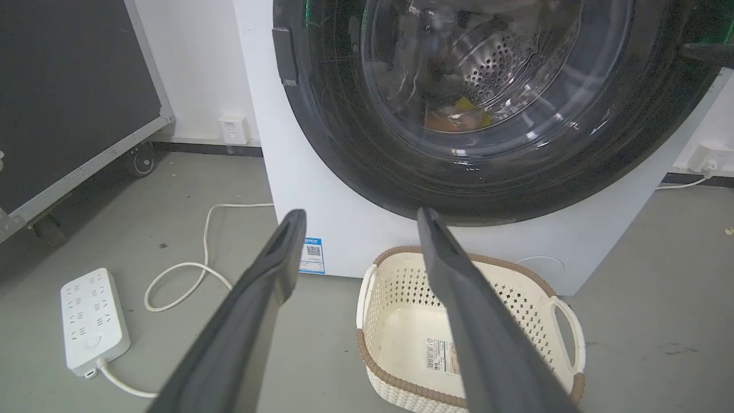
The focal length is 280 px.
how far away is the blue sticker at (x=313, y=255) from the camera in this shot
Depth: 584 millimetres.
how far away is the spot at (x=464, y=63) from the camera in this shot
Depth: 377 millimetres.
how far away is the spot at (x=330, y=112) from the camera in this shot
Depth: 367 millimetres.
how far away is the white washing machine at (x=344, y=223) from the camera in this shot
Depth: 522 millimetres.
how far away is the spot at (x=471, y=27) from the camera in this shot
Depth: 351 millimetres.
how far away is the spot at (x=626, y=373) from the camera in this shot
Depth: 486 millimetres.
